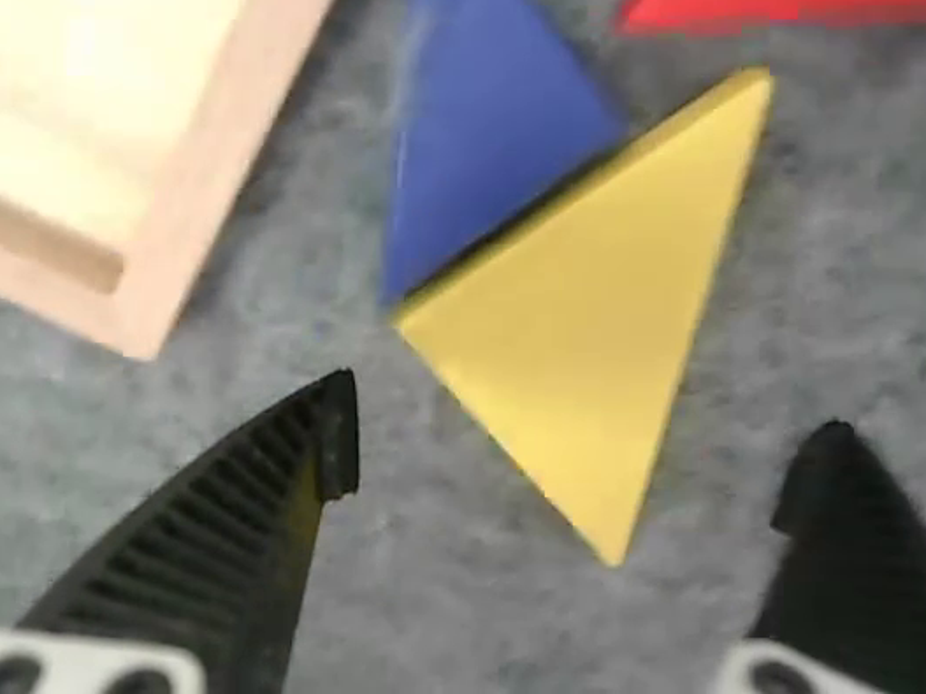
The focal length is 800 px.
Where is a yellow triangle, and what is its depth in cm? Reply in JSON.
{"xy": [600, 327], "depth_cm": 13.0}
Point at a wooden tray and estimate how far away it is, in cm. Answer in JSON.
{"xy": [220, 130], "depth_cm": 12.0}
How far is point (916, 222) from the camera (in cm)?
13.1
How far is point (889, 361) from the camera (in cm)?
14.3
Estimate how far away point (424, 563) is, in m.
0.17
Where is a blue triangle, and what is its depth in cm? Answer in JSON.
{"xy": [482, 97], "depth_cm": 11.9}
